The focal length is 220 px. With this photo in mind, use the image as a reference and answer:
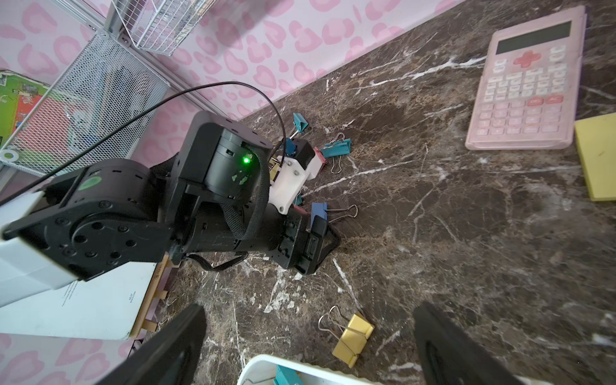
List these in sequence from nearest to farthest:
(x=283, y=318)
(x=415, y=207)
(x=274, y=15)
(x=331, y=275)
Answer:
1. (x=415, y=207)
2. (x=331, y=275)
3. (x=283, y=318)
4. (x=274, y=15)

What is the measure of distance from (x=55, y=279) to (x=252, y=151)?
158 mm

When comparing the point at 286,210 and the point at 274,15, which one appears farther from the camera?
the point at 274,15

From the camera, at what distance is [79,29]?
56.9 cm

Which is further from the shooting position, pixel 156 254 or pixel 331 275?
pixel 331 275

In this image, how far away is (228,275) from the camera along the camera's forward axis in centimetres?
46.8

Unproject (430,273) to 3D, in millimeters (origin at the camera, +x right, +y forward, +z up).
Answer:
(139, 240, -83)

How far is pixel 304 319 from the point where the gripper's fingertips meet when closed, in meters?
0.250

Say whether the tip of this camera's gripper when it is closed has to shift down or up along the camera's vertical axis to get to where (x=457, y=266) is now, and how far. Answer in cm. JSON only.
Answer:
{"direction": "down", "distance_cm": 2.2}

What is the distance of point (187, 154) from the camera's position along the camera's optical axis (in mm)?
167

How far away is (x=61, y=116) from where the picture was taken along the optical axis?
1.573ft

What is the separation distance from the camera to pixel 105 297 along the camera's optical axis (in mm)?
510

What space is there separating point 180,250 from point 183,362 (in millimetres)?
121

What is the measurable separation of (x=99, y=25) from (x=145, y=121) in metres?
0.265

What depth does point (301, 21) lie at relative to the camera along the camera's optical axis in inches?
19.09

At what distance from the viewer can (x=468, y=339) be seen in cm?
7.1

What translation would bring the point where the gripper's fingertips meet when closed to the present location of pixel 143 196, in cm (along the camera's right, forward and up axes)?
(-12.3, 6.7, 4.9)

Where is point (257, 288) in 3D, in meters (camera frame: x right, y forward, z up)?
(-0.089, 0.398, -0.164)

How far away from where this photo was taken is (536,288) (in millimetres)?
187

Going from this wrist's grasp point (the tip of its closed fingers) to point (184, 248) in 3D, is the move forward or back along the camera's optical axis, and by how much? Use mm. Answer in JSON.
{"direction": "forward", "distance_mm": 89}

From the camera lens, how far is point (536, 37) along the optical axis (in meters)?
0.251

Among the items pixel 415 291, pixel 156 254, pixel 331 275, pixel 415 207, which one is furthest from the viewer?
pixel 331 275

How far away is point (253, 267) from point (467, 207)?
361 millimetres

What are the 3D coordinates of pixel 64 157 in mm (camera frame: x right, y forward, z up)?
(-539, 480, 75)

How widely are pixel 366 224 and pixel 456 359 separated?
24.6 centimetres

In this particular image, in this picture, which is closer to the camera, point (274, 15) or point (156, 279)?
point (274, 15)

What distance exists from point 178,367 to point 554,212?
30.3 centimetres
